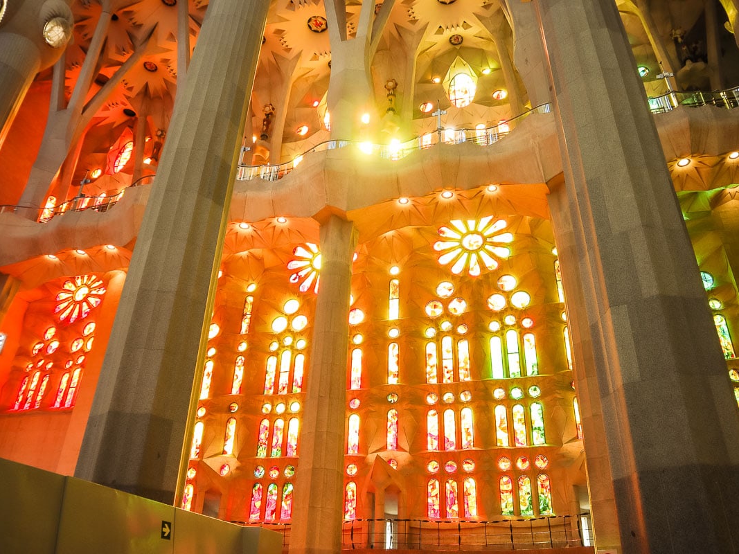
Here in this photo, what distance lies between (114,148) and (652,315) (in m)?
27.5

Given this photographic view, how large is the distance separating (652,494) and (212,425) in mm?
17869

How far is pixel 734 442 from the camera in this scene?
5.03 meters

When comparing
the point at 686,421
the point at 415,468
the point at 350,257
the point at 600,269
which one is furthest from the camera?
the point at 415,468

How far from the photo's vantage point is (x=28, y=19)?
14516 mm

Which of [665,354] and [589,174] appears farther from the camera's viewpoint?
[589,174]

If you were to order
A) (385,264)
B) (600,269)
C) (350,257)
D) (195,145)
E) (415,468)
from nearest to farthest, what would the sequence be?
(600,269) < (195,145) < (350,257) < (415,468) < (385,264)

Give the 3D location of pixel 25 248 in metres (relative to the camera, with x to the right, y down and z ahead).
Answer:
(-11.04, -0.90, 18.79)

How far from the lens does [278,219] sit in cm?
1690

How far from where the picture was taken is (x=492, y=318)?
804 inches

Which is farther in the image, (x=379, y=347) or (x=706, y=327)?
(x=379, y=347)

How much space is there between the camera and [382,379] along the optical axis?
20026 millimetres

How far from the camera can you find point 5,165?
23580 millimetres

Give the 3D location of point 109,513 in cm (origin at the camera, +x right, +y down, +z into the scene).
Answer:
(-158, 143, 353)

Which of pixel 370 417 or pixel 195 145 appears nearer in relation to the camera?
pixel 195 145

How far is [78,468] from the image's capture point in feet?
20.9

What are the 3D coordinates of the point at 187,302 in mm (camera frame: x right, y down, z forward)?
(-2339, 324, 7466)

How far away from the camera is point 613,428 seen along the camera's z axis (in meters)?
6.45

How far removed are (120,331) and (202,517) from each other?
3.17m

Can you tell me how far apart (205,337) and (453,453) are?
41.1 feet

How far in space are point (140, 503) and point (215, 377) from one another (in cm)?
1818

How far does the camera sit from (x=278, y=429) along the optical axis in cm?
2041

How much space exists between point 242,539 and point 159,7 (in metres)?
23.8
